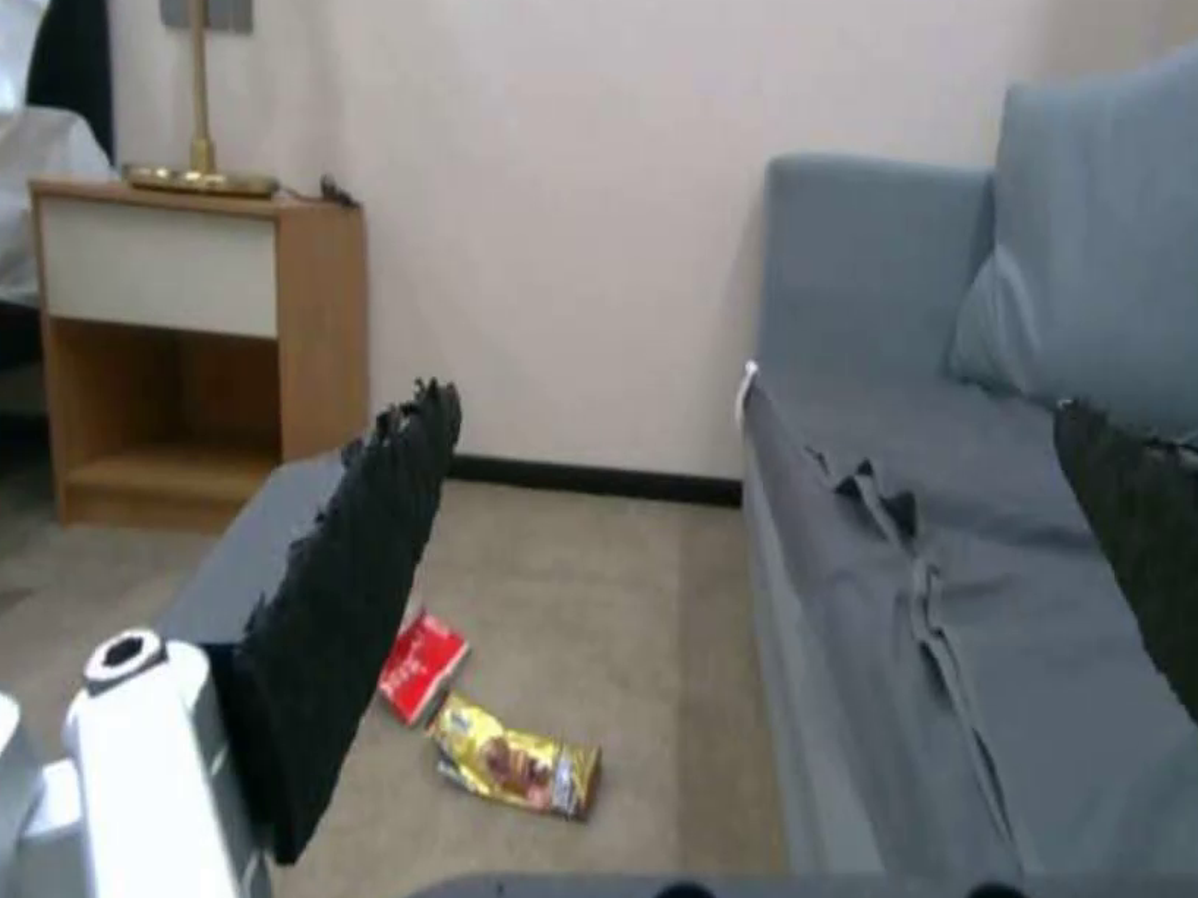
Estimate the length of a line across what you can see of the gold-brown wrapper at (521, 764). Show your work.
Real size ~ 20.2 cm
Opposite edges: (430, 730), (594, 792)
Size in pixels = sqrt((594 - 430)**2 + (792 - 730)**2) = 175 px
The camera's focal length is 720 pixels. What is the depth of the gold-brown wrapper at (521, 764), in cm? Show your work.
Depth = focal length * real size / size in pixels = 720 * 20.2 / 175 = 83.1 cm
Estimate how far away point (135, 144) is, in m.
1.462
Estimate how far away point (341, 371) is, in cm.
141.4
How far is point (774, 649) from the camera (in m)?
0.779
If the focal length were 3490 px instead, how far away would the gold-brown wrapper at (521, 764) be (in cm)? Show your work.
Depth = focal length * real size / size in pixels = 3490 * 20.2 / 175 = 402.8 cm
